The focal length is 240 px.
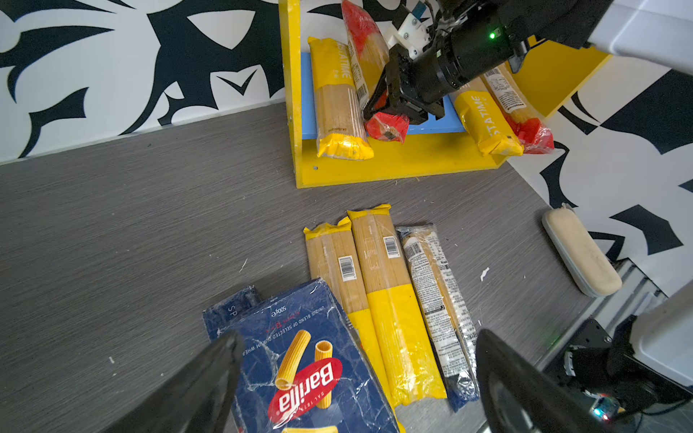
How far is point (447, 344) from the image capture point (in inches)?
15.01

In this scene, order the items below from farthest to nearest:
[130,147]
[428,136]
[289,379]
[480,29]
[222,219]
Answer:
[428,136] > [130,147] > [222,219] > [289,379] > [480,29]

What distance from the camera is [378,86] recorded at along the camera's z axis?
35.3cm

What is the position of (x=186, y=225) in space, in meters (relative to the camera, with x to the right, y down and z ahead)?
(-0.293, 0.030, 0.418)

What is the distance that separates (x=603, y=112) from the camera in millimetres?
508

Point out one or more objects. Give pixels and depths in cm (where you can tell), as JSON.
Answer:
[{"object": "dark bag", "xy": [435, 284], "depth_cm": 42.0}, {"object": "table", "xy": [150, 226], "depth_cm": 40.6}, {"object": "spaghetti box", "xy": [232, 308]}, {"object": "rigatoni box", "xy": [312, 359], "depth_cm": 28.8}]

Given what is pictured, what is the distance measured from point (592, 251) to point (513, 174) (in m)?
0.225

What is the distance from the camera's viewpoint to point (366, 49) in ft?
1.339

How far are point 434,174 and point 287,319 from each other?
0.436m

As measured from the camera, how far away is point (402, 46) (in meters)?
0.333

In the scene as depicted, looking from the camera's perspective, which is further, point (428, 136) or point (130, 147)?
point (428, 136)

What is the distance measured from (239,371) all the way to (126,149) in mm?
560

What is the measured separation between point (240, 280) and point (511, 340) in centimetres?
47.6

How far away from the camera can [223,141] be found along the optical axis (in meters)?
0.513

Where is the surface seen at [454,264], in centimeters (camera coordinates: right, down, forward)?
(19.5, 10.6, 47.7)

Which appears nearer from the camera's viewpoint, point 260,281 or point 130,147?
point 260,281

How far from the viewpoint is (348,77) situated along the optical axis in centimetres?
41.0

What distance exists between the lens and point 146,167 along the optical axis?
45.4 cm
